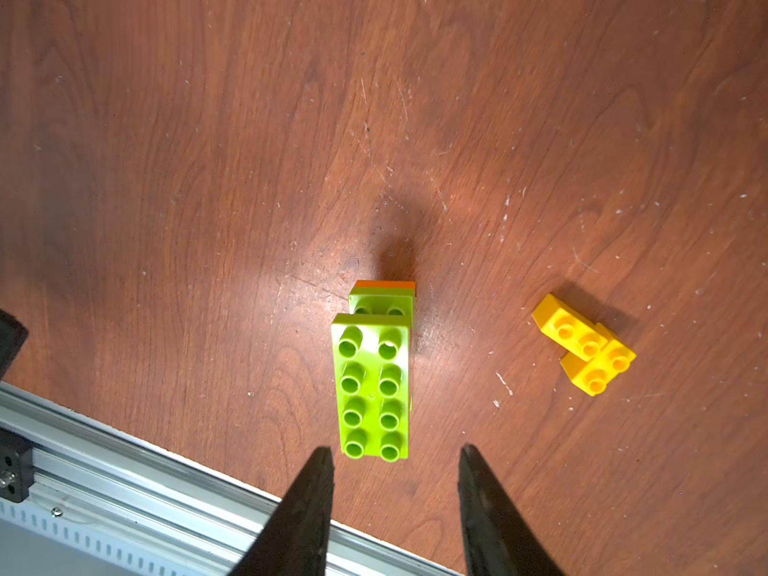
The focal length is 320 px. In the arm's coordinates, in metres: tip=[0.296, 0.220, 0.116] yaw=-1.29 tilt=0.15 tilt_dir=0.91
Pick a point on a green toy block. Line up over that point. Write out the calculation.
Green toy block: pixel (374, 388)
Where the gripper would land: (409, 373)
Error right in the picture ≈ -0.016 m
Error up in the picture ≈ -0.007 m
Picture right, in the arm's axes = (cos(yaw), sin(yaw)) = (cos(-1.29), sin(-1.29)) = (0.277, -0.961)
Picture up, in the arm's axes = (-sin(yaw), cos(yaw)) = (0.961, 0.277)
Move = error right × picture right + error up × picture up = -0.016 × (0.277, -0.961) + (-0.007) × (0.961, 0.277) = (-0.011, 0.013) m
New position = tip + move = (0.296, 0.220) + (-0.011, 0.013) = (0.285, 0.233) m
Distance to move = √((-0.011)² + 0.013²) = 0.017 m
Lined up to begin with (within 0.02 m)? 0.017 < 0.02, so yes
